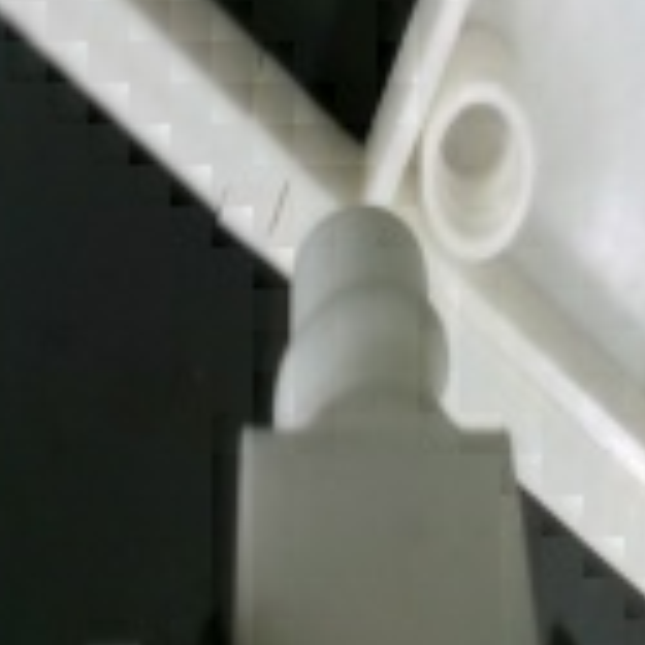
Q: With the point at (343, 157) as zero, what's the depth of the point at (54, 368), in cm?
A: The point at (54, 368) is farther by 4.7 cm.
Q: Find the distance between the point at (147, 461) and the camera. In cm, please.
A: I'd estimate 31.3 cm.
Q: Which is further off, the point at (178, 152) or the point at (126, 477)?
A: Farther: the point at (126, 477)
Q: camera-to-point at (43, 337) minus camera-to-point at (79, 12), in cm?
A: The point at (43, 337) is 7.0 cm farther back.
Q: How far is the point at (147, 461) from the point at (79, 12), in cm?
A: The distance is about 11.5 cm.
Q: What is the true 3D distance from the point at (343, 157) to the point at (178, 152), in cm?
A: Looks like 5.2 cm.
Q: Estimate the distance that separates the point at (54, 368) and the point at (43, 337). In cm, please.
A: They're about 0.8 cm apart.
